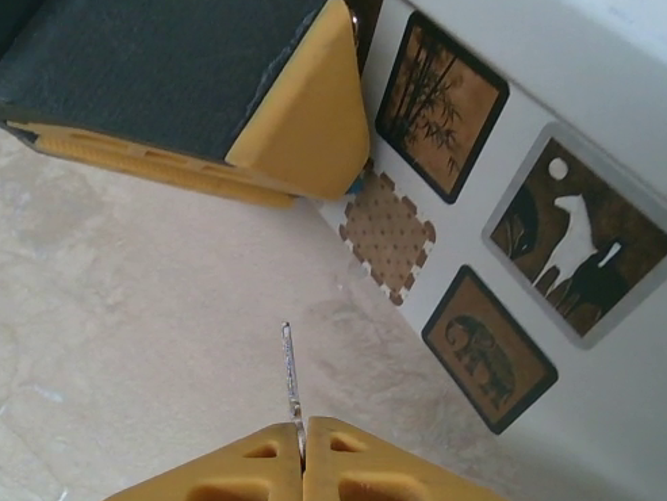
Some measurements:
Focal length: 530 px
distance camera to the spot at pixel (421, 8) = 4.1 in
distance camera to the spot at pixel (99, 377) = 7.9 in
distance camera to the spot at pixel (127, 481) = 7.1 in
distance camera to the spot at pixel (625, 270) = 3.2 in
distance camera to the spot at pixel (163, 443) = 7.3 in
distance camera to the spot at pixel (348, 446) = 3.3 in
